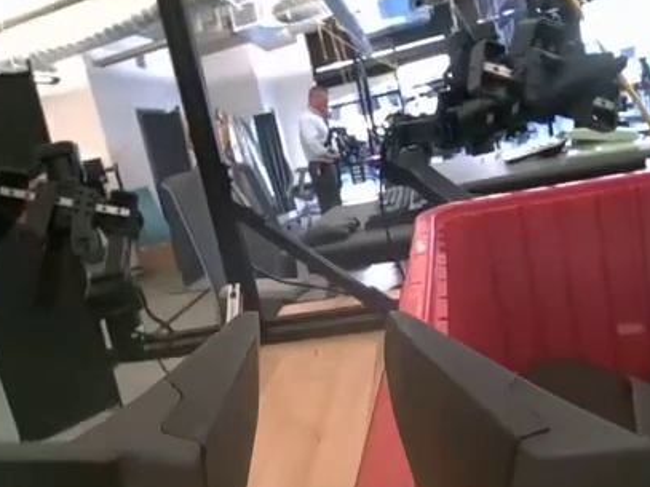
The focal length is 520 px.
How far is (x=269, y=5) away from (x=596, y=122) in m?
5.75

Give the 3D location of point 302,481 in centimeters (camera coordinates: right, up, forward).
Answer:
(-2.1, -21.3, 46.4)

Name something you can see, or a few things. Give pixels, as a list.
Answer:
- person (317,126)

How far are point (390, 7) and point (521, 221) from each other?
19.382 ft

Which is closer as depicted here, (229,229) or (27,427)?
(229,229)

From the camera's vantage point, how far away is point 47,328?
7.671 feet

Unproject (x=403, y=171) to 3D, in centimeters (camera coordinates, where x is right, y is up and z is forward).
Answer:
(12.9, 12.1, 88.5)

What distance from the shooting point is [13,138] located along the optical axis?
7.393ft

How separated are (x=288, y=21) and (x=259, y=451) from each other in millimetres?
5857

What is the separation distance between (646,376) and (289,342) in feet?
1.54

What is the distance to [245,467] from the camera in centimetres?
8.5

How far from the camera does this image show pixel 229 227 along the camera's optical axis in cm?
78.7

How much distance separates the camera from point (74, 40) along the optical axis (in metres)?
5.05

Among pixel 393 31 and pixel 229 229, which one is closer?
pixel 229 229

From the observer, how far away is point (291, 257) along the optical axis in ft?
3.29

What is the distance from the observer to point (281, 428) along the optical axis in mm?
562

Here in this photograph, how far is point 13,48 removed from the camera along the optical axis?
16.379ft

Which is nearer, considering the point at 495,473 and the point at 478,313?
the point at 495,473
